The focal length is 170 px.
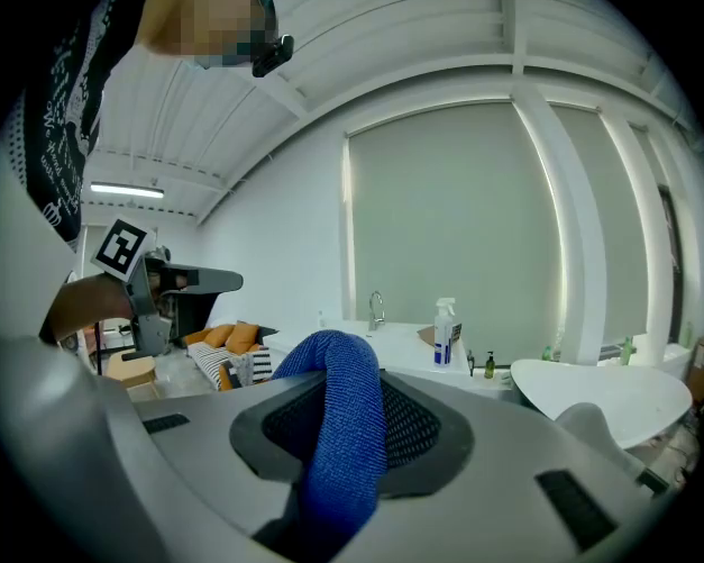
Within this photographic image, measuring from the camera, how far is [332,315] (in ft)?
4.34

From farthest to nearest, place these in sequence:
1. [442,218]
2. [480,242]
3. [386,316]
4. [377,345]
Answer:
[386,316] → [442,218] → [480,242] → [377,345]

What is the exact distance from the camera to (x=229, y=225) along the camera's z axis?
2.37m

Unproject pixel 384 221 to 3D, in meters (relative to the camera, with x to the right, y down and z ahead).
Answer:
(0.252, -0.463, 1.267)

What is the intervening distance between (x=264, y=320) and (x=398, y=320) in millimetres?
1485

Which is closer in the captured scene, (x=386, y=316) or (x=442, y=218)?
(x=442, y=218)

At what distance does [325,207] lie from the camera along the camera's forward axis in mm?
1386

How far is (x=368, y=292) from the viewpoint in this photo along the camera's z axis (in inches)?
52.50

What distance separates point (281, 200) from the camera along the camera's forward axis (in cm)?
168.6

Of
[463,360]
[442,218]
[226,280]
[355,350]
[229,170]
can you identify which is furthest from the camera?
[229,170]

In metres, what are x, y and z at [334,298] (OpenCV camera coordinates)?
(-0.142, 0.133, 1.319)

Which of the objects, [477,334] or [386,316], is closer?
[477,334]

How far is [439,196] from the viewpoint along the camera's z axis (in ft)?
3.47

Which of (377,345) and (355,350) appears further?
(377,345)

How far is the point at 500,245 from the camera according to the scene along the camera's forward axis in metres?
0.88

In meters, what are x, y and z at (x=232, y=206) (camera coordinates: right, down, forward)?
(-1.956, -1.257, 2.346)

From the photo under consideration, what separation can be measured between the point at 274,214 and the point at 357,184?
0.98 metres

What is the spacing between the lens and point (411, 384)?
0.08m

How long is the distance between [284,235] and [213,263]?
2.19 meters

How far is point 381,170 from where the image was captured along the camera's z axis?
4.194ft

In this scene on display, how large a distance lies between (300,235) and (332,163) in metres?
0.73

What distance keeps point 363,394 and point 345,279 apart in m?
1.25

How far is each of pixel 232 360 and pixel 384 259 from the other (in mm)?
1386
